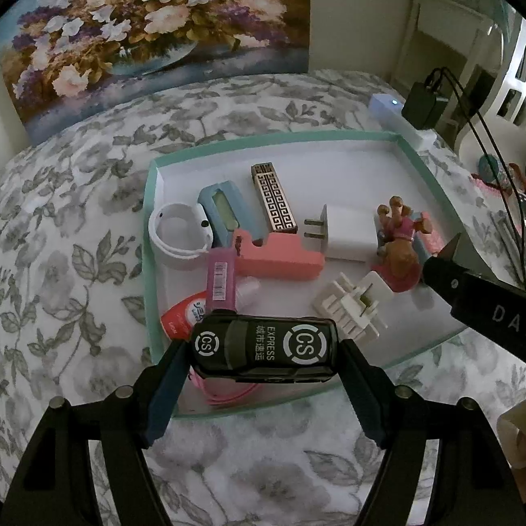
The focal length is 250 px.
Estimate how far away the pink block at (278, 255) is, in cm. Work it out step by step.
Actual size ≈ 3.4 cm
Edges: (276, 279), (280, 233)
Size in pixels = √((280 − 276)² + (279 − 233)²) = 46 px
Distance = focal length × actual size ÷ size in pixels = 250 × 3.4 ÷ 46 = 18.5 cm
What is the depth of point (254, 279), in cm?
18.0
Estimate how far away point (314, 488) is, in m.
0.133
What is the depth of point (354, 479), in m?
0.134
